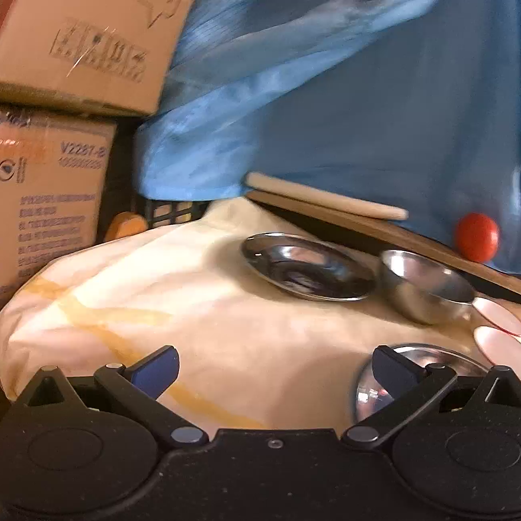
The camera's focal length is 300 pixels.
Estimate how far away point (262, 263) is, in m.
0.326
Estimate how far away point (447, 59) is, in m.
0.307
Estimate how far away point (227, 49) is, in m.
0.206
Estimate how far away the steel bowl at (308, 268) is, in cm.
33.3
